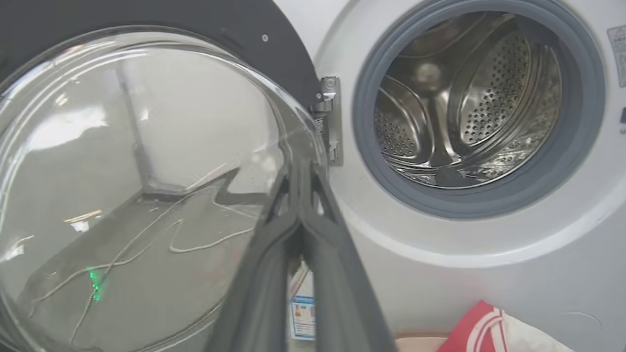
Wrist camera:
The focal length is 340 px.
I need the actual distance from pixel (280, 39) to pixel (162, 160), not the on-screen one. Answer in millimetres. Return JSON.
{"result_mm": 202}
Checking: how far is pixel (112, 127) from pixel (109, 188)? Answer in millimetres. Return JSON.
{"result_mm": 40}
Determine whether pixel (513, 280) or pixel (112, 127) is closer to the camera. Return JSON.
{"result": "pixel (112, 127)"}
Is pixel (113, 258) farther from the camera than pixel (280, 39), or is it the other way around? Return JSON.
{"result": "pixel (280, 39)"}
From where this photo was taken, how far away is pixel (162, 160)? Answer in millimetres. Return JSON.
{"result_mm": 230}
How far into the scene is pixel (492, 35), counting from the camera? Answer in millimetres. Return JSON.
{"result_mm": 747}
